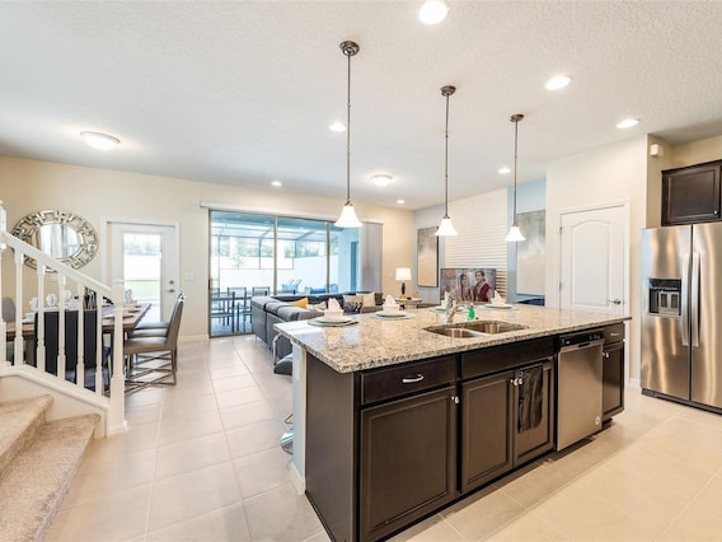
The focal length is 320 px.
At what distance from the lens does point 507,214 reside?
5.77 m

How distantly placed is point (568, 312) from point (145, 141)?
5.04 meters

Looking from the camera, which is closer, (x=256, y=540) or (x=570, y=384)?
(x=256, y=540)

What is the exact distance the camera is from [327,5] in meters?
1.83

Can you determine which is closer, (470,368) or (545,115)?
(470,368)

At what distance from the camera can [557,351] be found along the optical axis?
2122 mm

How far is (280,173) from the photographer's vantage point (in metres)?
5.20

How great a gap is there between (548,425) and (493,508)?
2.27 ft

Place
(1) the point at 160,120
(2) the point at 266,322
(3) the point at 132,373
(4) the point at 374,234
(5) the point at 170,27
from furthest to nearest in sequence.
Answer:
(4) the point at 374,234 → (2) the point at 266,322 → (3) the point at 132,373 → (1) the point at 160,120 → (5) the point at 170,27

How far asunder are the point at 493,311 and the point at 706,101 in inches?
101

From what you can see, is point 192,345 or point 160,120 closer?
point 160,120

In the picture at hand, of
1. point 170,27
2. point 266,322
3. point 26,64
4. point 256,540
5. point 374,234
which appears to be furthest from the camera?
point 374,234

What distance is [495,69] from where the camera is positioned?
7.71ft

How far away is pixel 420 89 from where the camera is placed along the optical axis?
2652 mm

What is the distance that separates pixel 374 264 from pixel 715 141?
5772mm

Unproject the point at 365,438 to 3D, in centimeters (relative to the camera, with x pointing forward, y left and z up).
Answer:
(142, -2, -74)

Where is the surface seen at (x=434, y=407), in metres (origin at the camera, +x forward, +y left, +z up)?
(1.61, -0.38, -0.69)

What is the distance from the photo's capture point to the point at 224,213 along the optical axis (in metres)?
6.17

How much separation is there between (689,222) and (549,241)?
1.38 metres

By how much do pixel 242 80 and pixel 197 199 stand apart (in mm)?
3755

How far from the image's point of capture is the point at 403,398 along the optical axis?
1.52 metres

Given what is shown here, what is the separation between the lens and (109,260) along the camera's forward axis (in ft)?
17.3

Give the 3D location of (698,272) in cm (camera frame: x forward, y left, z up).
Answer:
(288, -320, -2)
